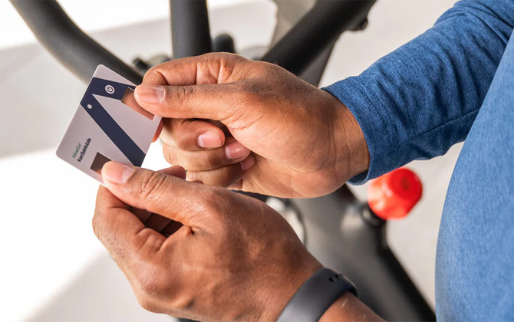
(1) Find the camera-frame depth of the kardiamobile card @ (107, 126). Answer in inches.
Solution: 22.4 inches
